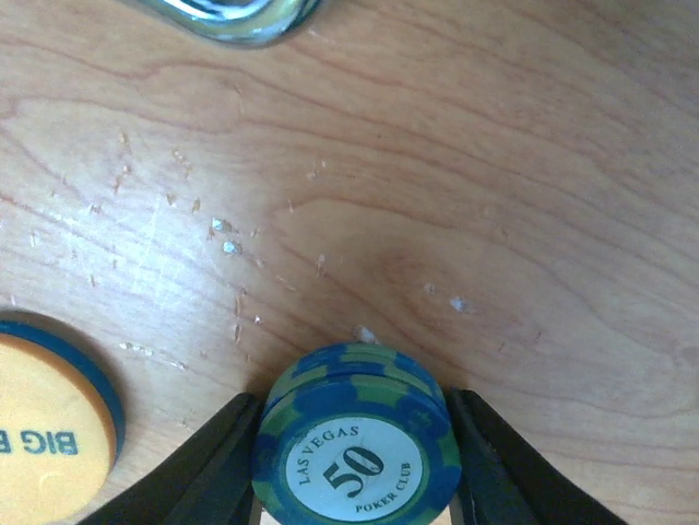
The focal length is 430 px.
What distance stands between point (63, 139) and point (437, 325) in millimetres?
80

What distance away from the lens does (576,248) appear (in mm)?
84

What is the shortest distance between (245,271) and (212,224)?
0.037 feet

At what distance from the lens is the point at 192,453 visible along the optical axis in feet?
0.21

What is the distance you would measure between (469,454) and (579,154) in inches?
2.32

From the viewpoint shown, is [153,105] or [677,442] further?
[677,442]

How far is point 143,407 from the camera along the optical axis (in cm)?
9.6

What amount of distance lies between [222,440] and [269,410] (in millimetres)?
14

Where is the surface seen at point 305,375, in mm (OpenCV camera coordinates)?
(-9, 22, 81)

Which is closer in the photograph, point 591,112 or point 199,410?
point 591,112

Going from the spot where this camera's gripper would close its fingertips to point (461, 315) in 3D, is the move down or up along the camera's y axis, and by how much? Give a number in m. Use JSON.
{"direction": "up", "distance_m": 0.023}

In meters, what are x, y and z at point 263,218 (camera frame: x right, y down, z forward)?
(-0.017, -0.008, 0.082)

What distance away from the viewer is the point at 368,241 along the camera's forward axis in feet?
0.27

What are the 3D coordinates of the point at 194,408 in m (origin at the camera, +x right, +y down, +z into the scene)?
(-0.035, 0.033, 0.096)

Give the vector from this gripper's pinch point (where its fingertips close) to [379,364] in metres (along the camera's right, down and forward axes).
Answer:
(0.005, -0.014, -0.014)

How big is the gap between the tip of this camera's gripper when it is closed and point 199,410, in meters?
0.04

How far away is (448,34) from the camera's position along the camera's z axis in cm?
7.1

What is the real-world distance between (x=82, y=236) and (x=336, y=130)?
5.4cm

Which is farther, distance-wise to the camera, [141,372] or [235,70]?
[141,372]

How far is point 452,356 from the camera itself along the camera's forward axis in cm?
9.2

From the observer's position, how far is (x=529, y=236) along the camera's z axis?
0.08 metres

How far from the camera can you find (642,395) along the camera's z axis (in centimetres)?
9.5

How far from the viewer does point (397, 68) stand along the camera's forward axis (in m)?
0.07

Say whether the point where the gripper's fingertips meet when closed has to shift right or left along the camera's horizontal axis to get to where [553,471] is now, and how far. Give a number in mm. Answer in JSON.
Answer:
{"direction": "right", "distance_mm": 29}
